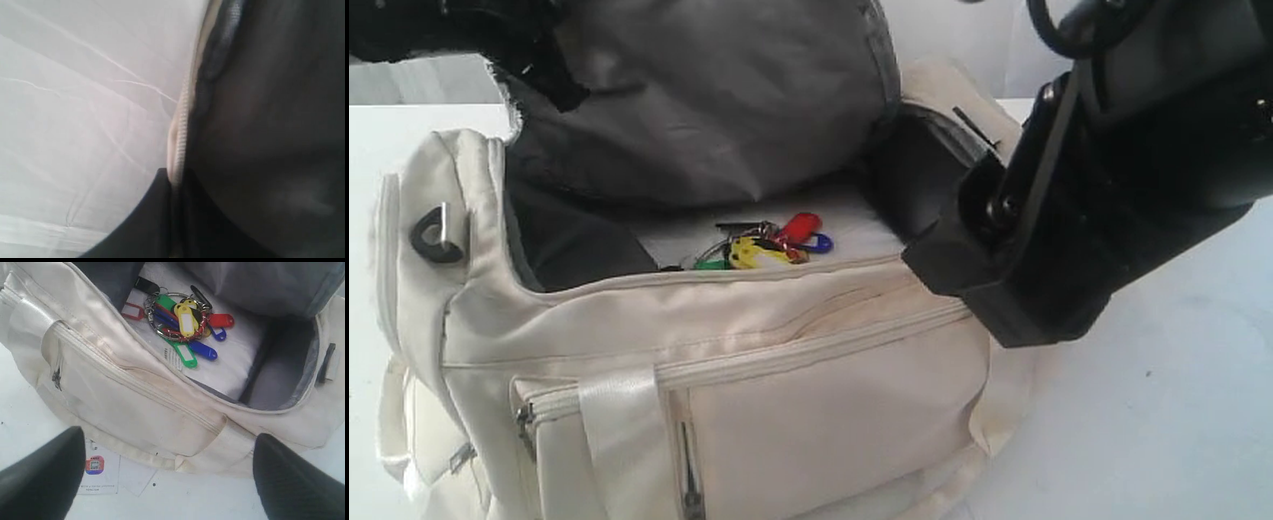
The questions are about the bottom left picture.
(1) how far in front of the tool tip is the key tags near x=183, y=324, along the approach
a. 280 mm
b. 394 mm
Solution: a
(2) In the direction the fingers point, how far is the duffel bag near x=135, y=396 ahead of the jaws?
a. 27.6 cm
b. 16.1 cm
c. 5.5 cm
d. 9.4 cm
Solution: b
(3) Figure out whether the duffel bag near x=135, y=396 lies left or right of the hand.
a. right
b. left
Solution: b
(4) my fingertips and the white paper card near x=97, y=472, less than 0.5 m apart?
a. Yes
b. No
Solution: a
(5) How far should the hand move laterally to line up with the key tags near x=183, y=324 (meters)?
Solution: Right 0.020 m
